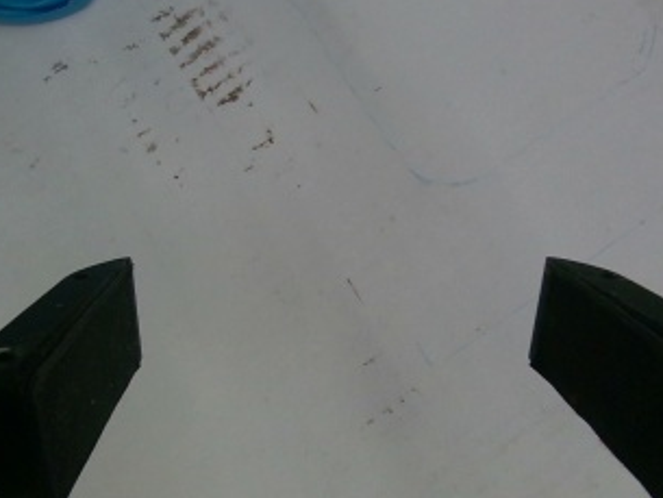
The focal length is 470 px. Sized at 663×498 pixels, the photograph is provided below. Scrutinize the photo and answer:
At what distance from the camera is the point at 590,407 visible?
0.085m

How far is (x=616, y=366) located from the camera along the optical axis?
0.256 ft

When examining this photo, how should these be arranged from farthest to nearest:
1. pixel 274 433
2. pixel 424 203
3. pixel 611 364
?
pixel 424 203, pixel 274 433, pixel 611 364

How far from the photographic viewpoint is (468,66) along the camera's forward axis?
0.931 feet

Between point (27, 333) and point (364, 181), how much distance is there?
22.1 centimetres

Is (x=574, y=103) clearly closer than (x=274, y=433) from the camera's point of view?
No

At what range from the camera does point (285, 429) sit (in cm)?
25.1

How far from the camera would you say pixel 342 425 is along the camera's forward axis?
0.832ft

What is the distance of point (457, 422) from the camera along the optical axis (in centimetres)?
25.9

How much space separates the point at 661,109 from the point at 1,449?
34.6cm

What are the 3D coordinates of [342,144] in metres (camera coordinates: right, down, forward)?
(0.006, -0.060, 0.272)

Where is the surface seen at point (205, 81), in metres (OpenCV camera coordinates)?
(-0.074, -0.097, 0.270)

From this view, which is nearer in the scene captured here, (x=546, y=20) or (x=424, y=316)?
(x=424, y=316)

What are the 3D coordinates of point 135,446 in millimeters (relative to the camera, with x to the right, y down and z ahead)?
(-105, 106, 243)

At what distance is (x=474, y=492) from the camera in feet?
0.837

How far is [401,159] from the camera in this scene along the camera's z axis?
27.4cm

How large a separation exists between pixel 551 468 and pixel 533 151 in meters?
0.174

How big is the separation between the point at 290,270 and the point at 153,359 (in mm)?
89

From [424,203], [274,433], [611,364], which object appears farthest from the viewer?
[424,203]

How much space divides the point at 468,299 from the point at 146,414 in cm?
18.6

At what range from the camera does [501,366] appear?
264 millimetres

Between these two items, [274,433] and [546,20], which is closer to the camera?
[274,433]

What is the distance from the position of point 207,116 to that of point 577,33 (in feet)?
0.731
